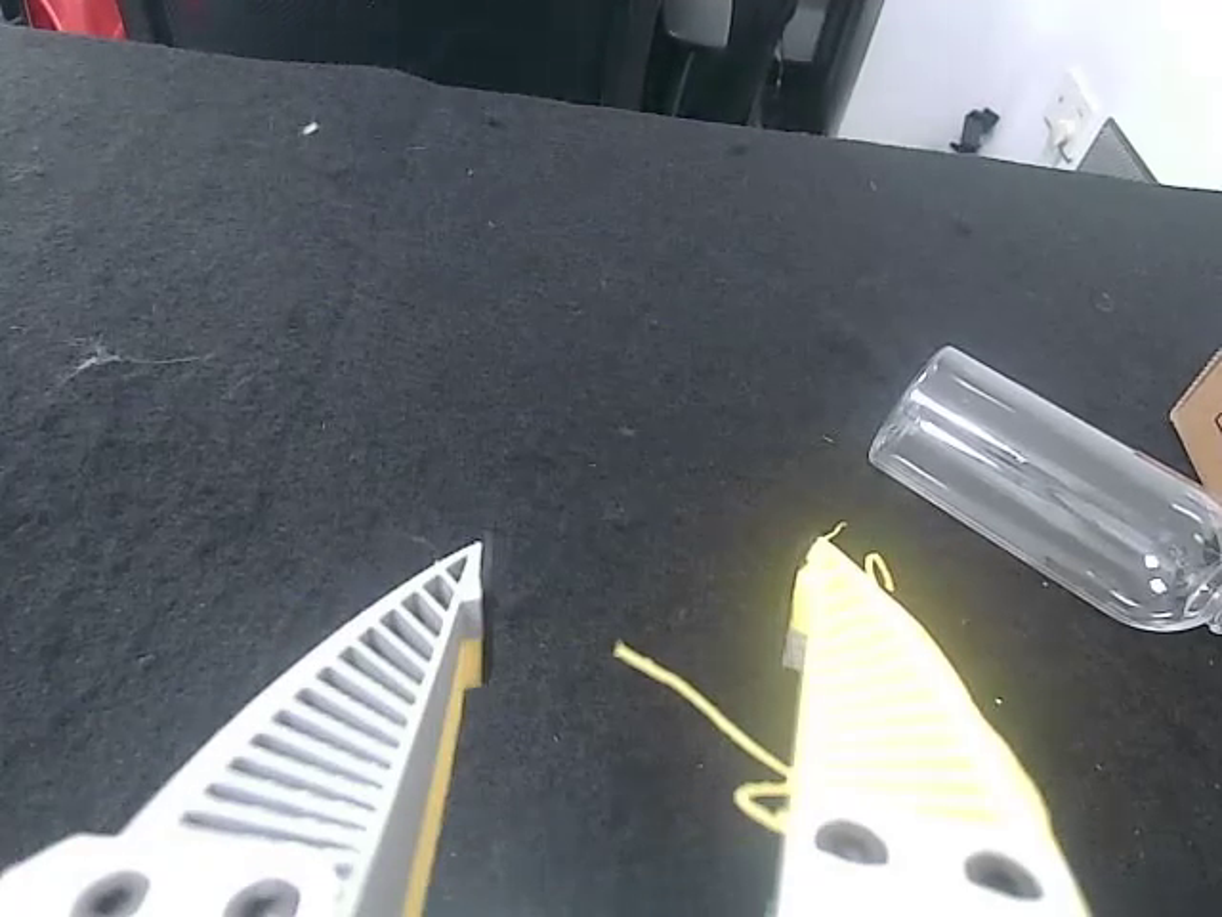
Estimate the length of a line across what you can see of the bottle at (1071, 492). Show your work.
Physical span ~ 4.1 cm
Edge pixels: (1031, 564), (1105, 434)
Apparent span = sqrt((1105 - 1031)**2 + (564 - 434)**2) = 150 px
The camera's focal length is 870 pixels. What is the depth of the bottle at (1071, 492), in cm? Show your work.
Depth = focal length * physical span / apparent span = 870 * 4.1 / 150 = 23.8 cm
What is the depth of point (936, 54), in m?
1.798
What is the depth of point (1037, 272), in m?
0.361
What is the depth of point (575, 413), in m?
0.276
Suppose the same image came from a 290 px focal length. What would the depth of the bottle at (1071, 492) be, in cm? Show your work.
Depth = focal length * physical span / apparent span = 290 * 4.1 / 150 = 7.9 cm
